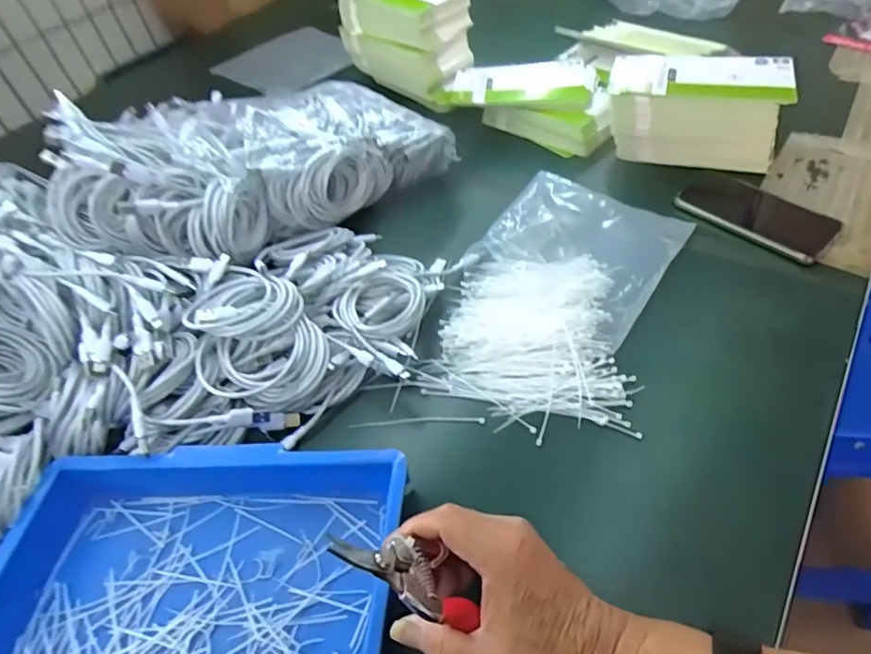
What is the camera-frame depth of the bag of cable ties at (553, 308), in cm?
56.7
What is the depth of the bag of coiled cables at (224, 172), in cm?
59.6
